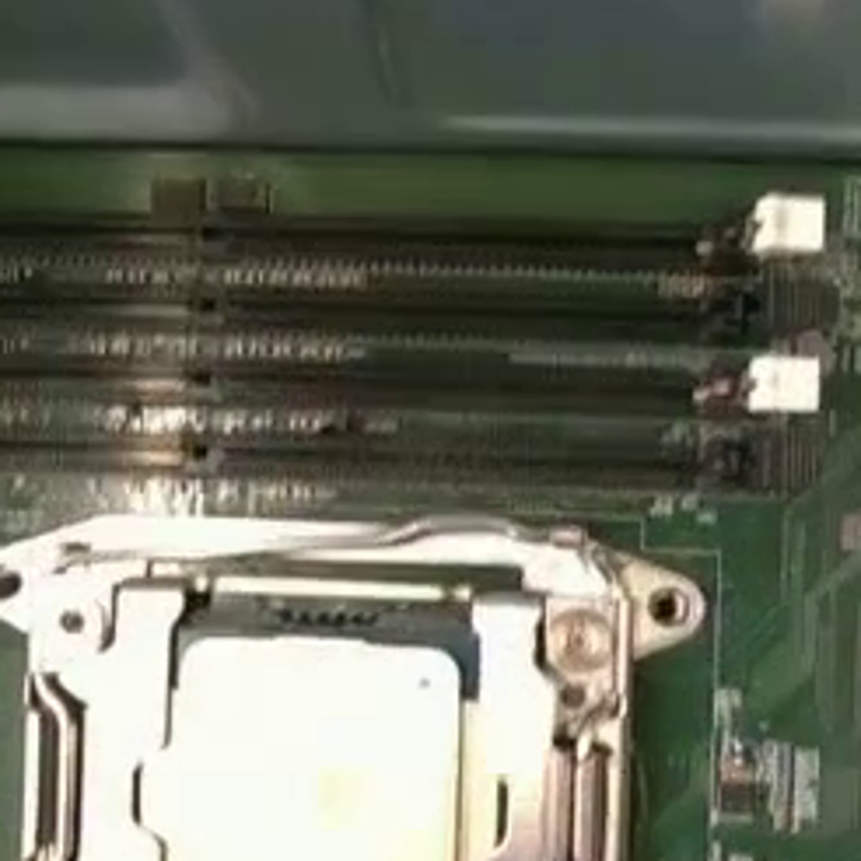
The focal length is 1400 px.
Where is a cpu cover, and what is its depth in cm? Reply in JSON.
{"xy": [334, 568], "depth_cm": 19.3}
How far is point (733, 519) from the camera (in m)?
0.194
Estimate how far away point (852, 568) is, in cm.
19.3
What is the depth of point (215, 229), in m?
0.196
